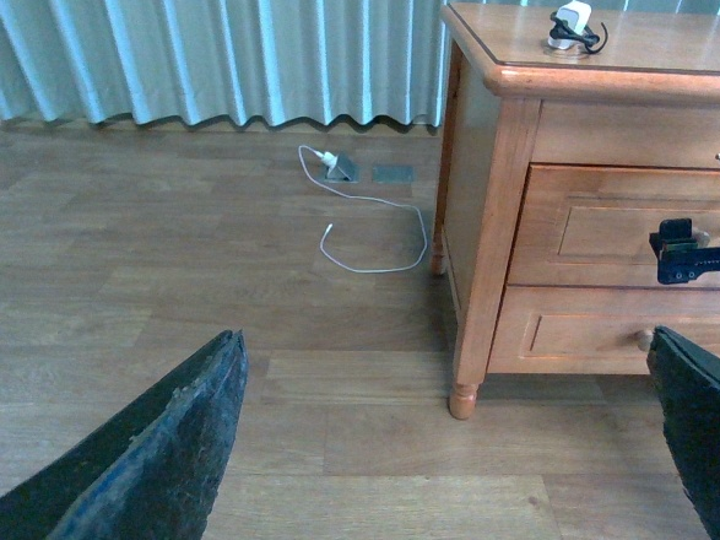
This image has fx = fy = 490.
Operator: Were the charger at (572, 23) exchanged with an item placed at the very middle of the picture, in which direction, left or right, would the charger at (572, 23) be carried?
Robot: Left
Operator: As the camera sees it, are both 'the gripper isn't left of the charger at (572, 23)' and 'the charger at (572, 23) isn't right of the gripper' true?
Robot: No
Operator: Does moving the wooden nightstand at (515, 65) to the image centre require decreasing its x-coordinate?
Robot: Yes
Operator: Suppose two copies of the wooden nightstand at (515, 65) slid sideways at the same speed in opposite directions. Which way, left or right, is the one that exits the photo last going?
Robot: Left
